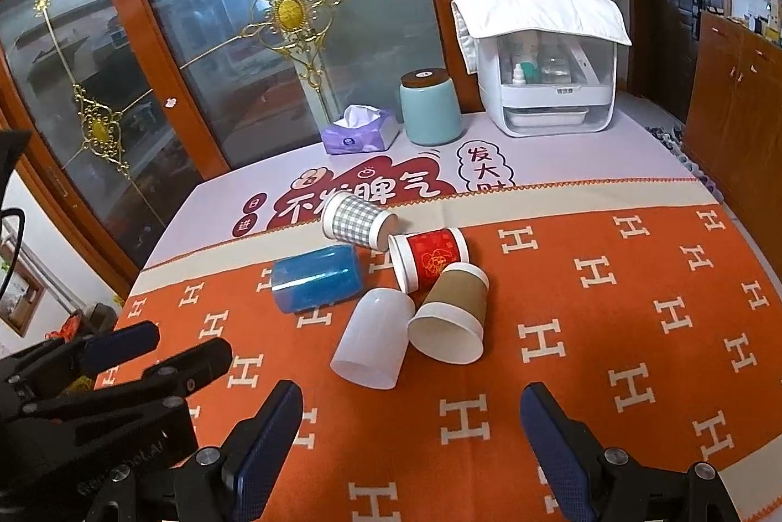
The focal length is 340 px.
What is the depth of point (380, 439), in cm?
31.4
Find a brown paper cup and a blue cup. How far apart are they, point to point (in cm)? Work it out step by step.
Brown paper cup: at (465, 304), depth ≈ 31.2 cm
Blue cup: at (323, 277), depth ≈ 38.9 cm
Gap in the image plane ≈ 15.5 cm
Depth gap = 38.9 - 31.2 = 7.7 cm
Total distance = √(gap in the image plane² + depth gap²) = √(15.5² + 7.7²) = 17.3 cm
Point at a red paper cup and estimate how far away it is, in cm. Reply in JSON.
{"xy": [418, 257], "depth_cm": 36.2}
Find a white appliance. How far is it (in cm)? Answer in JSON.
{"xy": [538, 44], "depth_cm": 44.7}
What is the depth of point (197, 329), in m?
0.453
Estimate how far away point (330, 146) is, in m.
0.652
